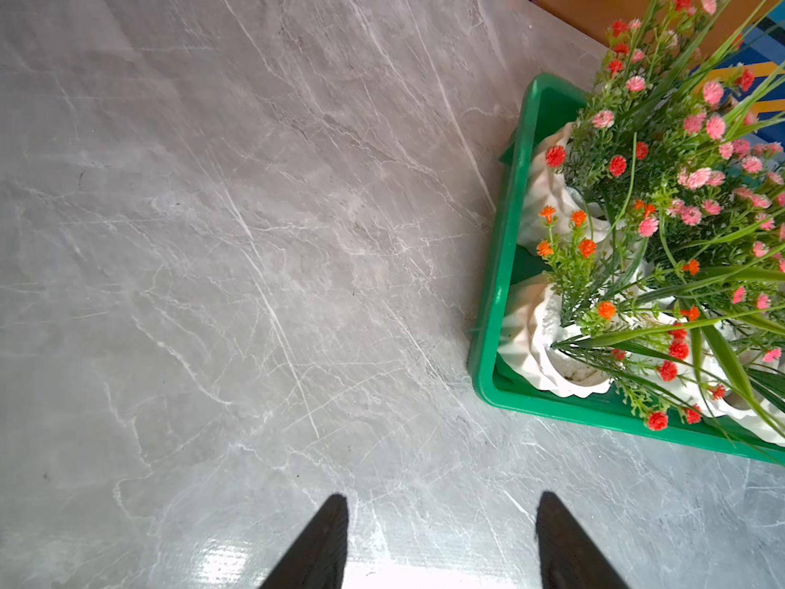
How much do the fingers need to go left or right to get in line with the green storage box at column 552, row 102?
0.088 m to the right, more or less.
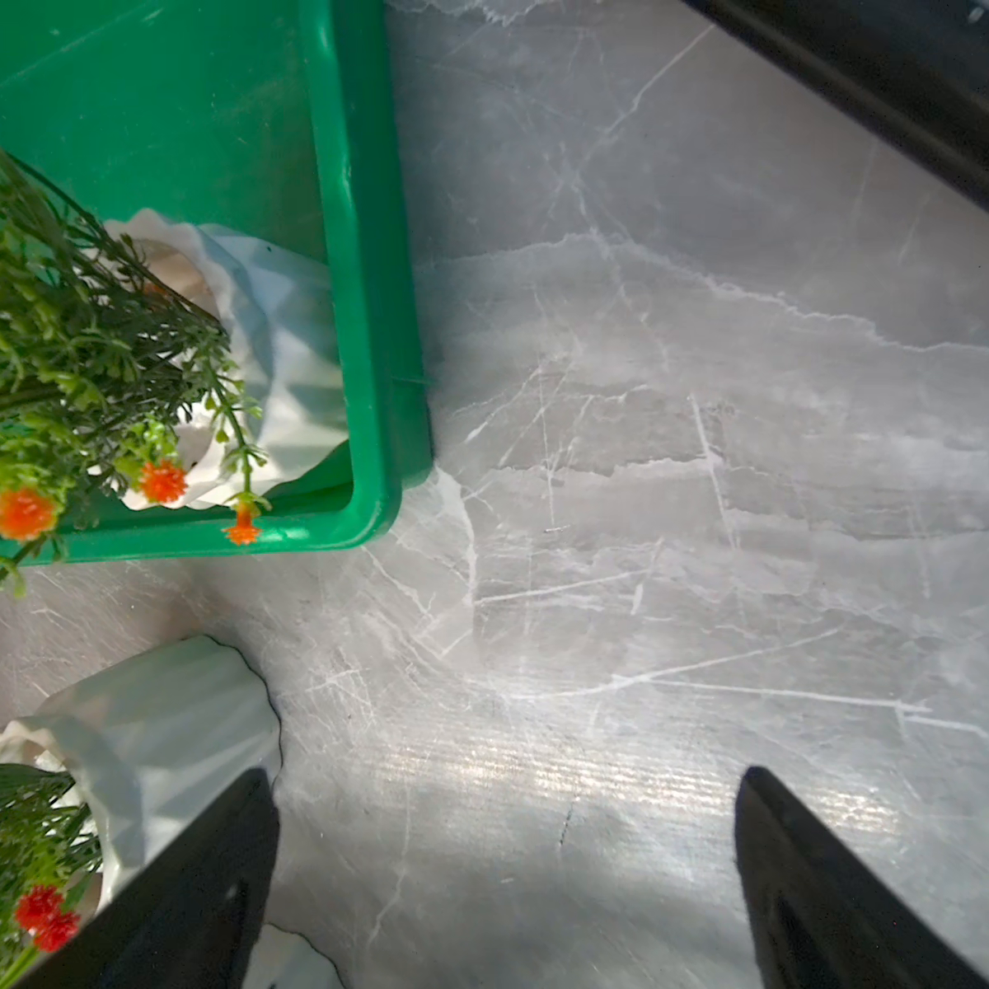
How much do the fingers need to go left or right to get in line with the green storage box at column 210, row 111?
0.135 m to the left, more or less.
